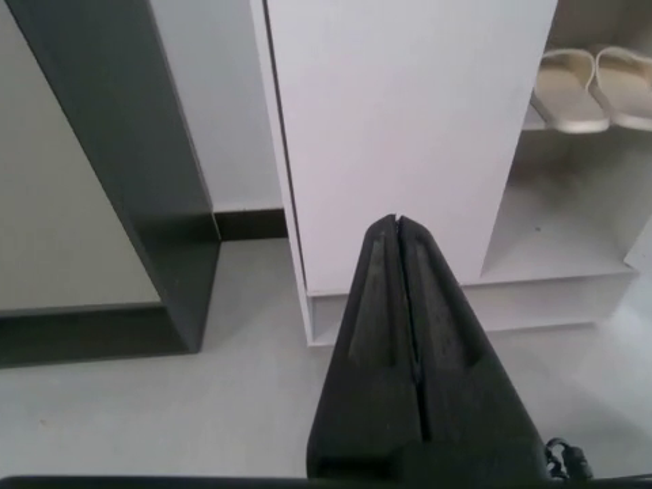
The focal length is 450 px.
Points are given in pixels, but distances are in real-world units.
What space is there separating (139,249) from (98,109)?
14.8cm

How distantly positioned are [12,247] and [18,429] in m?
0.261

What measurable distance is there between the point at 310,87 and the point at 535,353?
0.490 metres

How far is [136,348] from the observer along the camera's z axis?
2.071 feet

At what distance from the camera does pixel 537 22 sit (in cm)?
33.4

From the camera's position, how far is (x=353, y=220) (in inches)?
18.60

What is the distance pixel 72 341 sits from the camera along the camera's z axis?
63.9 cm

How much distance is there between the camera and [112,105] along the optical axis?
1.448 ft

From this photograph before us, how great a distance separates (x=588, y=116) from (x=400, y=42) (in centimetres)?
23.7

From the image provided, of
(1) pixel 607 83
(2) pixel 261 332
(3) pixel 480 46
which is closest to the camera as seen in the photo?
(3) pixel 480 46

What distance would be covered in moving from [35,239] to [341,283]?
12.76 inches

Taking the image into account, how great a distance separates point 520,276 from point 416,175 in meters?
0.229

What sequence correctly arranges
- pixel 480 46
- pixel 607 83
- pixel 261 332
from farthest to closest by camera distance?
pixel 261 332 → pixel 607 83 → pixel 480 46

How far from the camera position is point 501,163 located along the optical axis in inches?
16.80

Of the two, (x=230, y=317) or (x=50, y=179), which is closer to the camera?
(x=50, y=179)

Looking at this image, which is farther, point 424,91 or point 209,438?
point 209,438

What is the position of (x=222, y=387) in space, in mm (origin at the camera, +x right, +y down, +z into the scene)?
(-138, 193, 606)

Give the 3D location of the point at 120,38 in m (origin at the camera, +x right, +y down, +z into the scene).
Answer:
(-0.206, -0.207, 0.465)

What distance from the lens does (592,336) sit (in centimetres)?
62.7

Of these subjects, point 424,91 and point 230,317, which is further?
point 230,317

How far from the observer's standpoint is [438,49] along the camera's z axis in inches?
13.67

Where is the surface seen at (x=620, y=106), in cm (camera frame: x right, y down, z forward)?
(31.1, -14.6, 44.5)

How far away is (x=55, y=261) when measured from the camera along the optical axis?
19.49 inches
